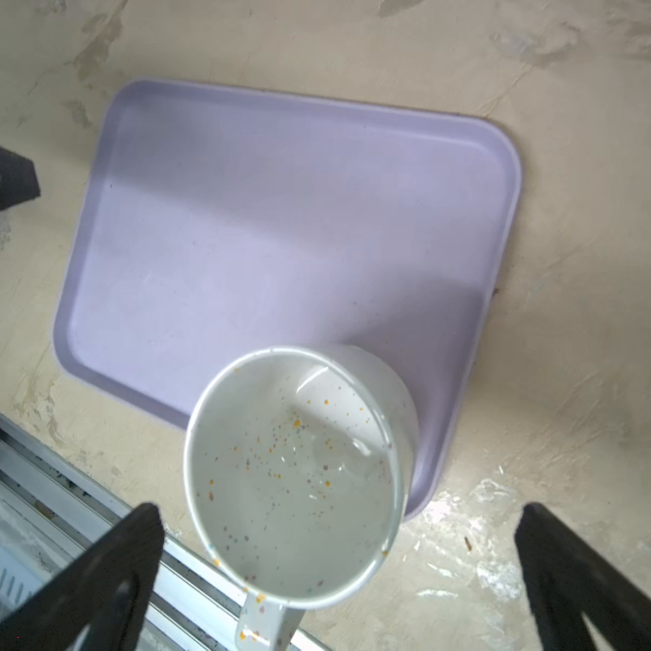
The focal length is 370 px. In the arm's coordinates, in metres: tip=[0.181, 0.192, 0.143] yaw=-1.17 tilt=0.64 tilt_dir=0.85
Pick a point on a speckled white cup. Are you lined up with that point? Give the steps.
Speckled white cup: pixel (293, 478)
Spot straight below the gripper: (403, 432)
Error right in the image ≈ -0.060 m
Error up in the image ≈ -0.023 m
Image right, in the arm's axes = (cos(yaw), sin(yaw)) = (cos(-1.17), sin(-1.17)) = (0.390, -0.921)
Image up, in the arm's axes = (-sin(yaw), cos(yaw)) = (0.921, 0.390)
Move = error right × image right + error up × image up = -0.060 × (0.390, -0.921) + (-0.023) × (0.921, 0.390) = (-0.045, 0.046) m
Goal = tip + move = (0.181, 0.192) + (-0.045, 0.046) = (0.136, 0.238) m
Length of the move = √((-0.045)² + 0.046²) = 0.064 m
Lined up (within 0.02 m)? 0.064 ≥ 0.02, so no
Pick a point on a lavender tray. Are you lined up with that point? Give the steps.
Lavender tray: pixel (276, 226)
Spot straight below the gripper: (403, 432)
Error right in the image ≈ -0.082 m
Error up in the image ≈ 0.125 m
Image right, in the arm's axes = (cos(yaw), sin(yaw)) = (cos(-1.17), sin(-1.17)) = (0.390, -0.921)
Image up, in the arm's axes = (-sin(yaw), cos(yaw)) = (0.921, 0.390)
Move = error right × image right + error up × image up = -0.082 × (0.390, -0.921) + 0.125 × (0.921, 0.390) = (0.083, 0.124) m
Goal = tip + move = (0.181, 0.192) + (0.083, 0.124) = (0.264, 0.316) m
Length of the move = √(0.083² + 0.124²) = 0.149 m
Lined up (within 0.02 m)? 0.149 ≥ 0.02, so no
